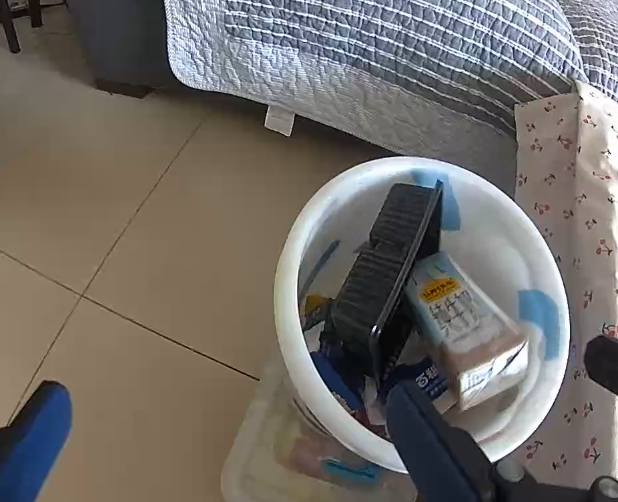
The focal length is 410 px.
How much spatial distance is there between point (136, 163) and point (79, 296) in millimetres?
247

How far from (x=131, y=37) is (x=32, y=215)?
339mm

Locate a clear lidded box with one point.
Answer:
(305, 496)

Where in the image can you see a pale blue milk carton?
(466, 329)

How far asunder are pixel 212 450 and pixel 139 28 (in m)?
0.618

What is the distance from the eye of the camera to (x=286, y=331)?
0.194 metres

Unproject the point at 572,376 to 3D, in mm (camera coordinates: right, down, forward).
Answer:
(207, 88, 256)

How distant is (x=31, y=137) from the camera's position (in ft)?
2.097

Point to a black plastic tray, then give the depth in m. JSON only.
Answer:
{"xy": [386, 269], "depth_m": 0.227}

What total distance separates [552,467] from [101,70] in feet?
2.834

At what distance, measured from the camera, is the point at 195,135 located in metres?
0.671

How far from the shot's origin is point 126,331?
487 mm

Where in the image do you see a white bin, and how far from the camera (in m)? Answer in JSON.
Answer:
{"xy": [419, 189], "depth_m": 0.243}

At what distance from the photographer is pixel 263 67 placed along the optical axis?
0.524 metres

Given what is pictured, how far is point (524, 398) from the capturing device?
21.0 centimetres

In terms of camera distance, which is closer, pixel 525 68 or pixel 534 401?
pixel 534 401

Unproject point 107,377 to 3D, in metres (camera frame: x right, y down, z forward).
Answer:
(-0.248, 0.159, 0.453)

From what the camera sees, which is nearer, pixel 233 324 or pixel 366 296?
pixel 366 296

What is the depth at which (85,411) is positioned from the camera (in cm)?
42.6

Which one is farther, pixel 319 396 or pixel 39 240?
pixel 39 240

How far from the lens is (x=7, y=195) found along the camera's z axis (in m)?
0.567
